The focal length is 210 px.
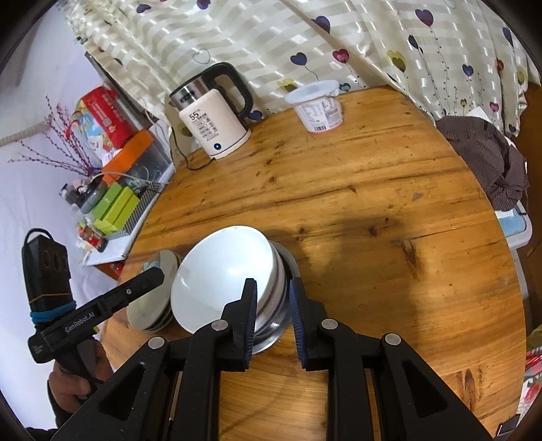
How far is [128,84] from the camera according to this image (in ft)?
1.455

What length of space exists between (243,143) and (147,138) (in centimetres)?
48.1

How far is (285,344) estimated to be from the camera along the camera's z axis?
0.188 m

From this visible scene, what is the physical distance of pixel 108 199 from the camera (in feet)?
1.856

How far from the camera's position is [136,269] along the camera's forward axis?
0.425 meters

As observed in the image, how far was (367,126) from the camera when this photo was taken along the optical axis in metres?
0.338

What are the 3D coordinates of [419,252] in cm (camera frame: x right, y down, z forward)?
(15.3, 2.2, 17.4)

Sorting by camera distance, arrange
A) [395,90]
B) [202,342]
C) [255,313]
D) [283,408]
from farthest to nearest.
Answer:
[395,90]
[283,408]
[255,313]
[202,342]

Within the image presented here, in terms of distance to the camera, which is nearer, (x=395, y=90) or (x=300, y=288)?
(x=300, y=288)

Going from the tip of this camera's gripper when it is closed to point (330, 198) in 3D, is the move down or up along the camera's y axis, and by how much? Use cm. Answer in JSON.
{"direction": "up", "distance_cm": 8.0}

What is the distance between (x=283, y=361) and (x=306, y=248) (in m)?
0.132

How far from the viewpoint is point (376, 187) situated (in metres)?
0.248

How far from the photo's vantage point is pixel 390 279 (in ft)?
0.576

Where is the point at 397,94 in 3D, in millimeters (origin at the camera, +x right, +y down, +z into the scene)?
(321, -346, 372)

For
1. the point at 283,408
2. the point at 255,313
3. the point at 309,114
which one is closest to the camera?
the point at 255,313

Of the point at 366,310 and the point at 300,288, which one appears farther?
the point at 366,310

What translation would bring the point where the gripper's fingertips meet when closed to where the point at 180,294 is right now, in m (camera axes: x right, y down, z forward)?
(-0.082, 0.021, 0.040)

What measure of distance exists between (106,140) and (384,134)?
2.974 ft

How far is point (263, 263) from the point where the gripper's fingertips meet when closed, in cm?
4.0

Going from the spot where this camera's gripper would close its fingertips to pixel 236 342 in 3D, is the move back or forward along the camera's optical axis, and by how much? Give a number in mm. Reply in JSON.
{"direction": "back", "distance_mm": 59}

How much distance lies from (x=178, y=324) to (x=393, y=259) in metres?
0.297

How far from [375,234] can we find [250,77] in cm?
54.0

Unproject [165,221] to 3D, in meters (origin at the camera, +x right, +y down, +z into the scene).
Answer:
(-0.268, -0.022, 0.483)

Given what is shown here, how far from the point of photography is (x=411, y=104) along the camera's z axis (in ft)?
1.056

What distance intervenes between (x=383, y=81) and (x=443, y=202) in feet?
1.588

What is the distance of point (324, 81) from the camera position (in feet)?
1.158

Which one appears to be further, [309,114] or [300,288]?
[309,114]
